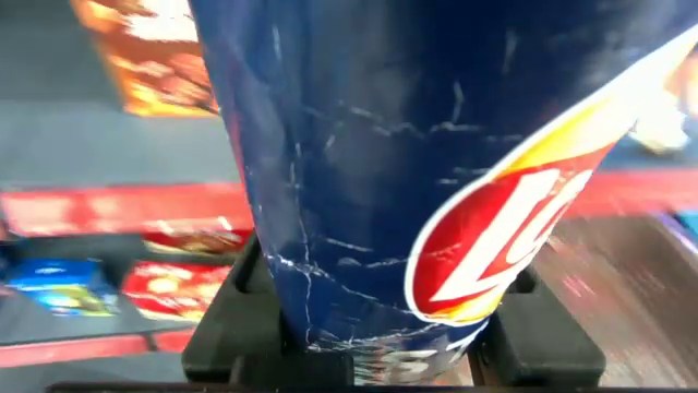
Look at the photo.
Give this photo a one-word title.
Grasped
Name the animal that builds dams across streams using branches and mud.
The beaver
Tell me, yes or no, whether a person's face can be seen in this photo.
No, there isn't one.
For the surface at (340, 337) and the blue chips can @ (360, 164), whose distance to the camera is larger?
The surface at (340, 337)
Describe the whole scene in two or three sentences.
A dark blue, creased package with a red and yellow logo is held up close to the camera between black gripper fingers. Behind it, blurry shelves with red edges hold colorful packets, including red, blue and orange-brown ones. A brown surface is visible at the lower right.
